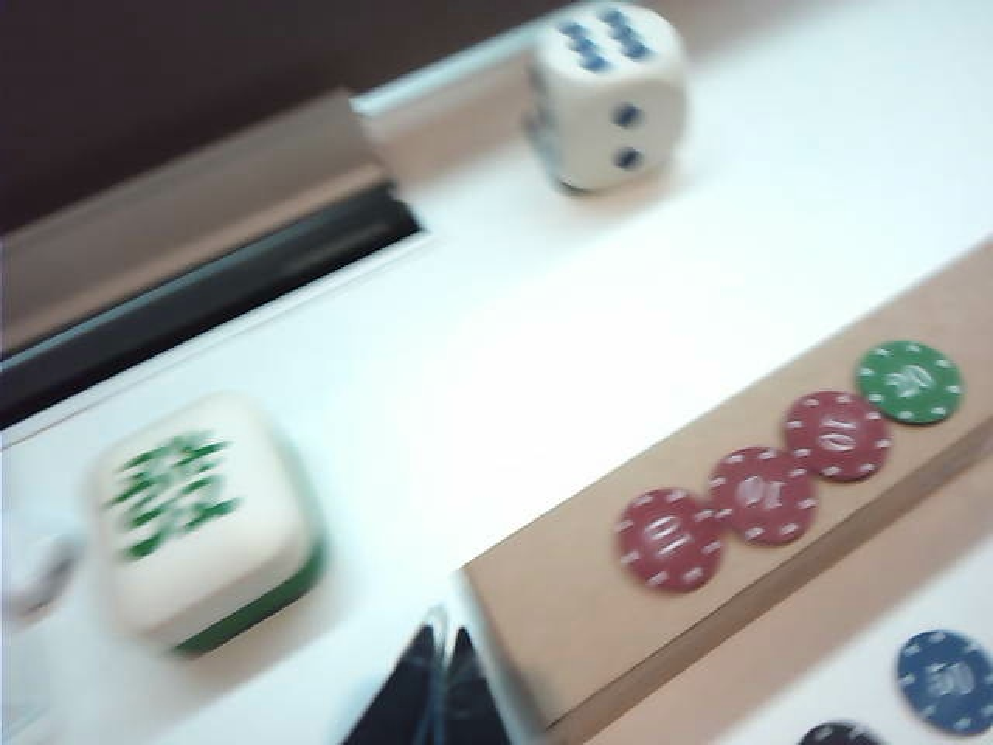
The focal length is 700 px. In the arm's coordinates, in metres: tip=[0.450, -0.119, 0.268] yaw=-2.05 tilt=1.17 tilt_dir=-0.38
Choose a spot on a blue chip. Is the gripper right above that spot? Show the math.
Blue chip: pixel (942, 668)
Going straight down, the gripper lands: below the image
Error right in the image ≈ 0.138 m
Error up in the image ≈ 0.055 m
Image right, in the arm's axes = (cos(yaw), sin(yaw)) = (cos(-2.05), sin(-2.05)) = (-0.461, -0.887)
Image up, in the arm's axes = (-sin(yaw), cos(yaw)) = (0.887, -0.461)
Move = error right × image right + error up × image up = 0.138 × (-0.461, -0.887) + 0.055 × (0.887, -0.461) = (-0.015, -0.148) m
New position = tip + move = (0.450, -0.119) + (-0.015, -0.148) = (0.435, -0.267) m
Distance to move = √((-0.015)² + (-0.148)²) = 0.149 m
Lined up (within 0.02 m)? 0.149 ≥ 0.02, so no
